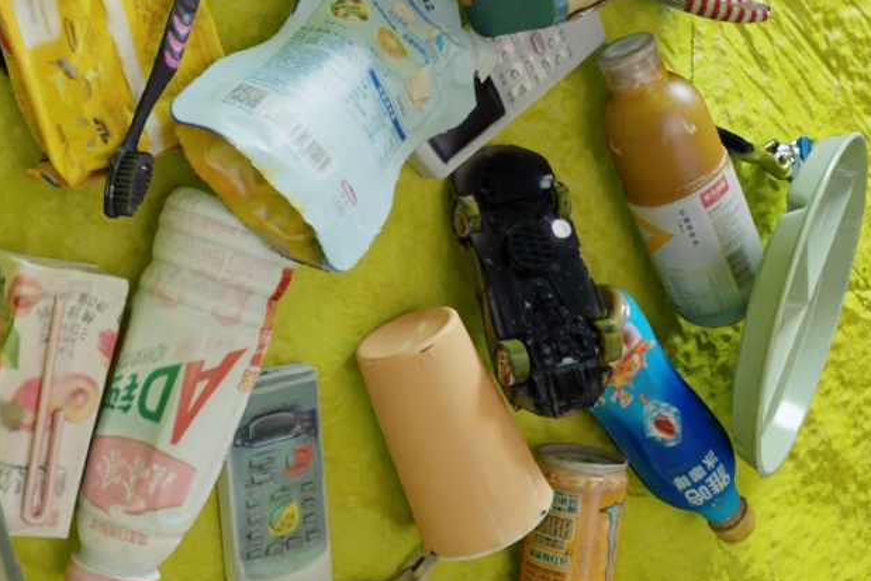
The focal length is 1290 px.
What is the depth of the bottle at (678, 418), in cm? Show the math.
Edge pixels: (606, 318), (753, 529)
Physical size across the view: about 16.2 cm
Size in pixels = sqrt((753 - 606)^2 + (529 - 318)^2) = 257 px
Depth = focal length * physical size / size in pixels = 1290 * 16.2 / 257 = 81.3 cm
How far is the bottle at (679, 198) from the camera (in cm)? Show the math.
Edge pixels: (627, 36), (731, 325)
Physical size across the view: about 18.8 cm
Size in pixels = sqrt((731 - 627)^2 + (325 - 36)^2) = 307 px
Depth = focal length * physical size / size in pixels = 1290 * 18.8 / 307 = 79.0 cm
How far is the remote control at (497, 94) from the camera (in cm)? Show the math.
Edge pixels: (413, 166), (598, 12)
Physical size across the view: about 13.4 cm
Size in pixels = sqrt((598 - 413)^2 + (166 - 12)^2) = 241 px
Depth = focal length * physical size / size in pixels = 1290 * 13.4 / 241 = 71.7 cm
